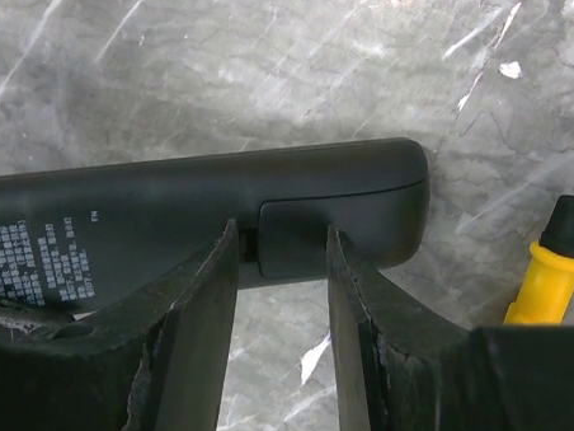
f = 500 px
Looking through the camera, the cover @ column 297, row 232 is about 0.15m away.
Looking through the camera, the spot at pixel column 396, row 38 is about 0.17m away.
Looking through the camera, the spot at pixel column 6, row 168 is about 0.24m away.
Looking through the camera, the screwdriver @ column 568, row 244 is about 0.16m away.
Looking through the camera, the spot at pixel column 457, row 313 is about 0.19m away.
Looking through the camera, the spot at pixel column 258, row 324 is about 0.22m away.
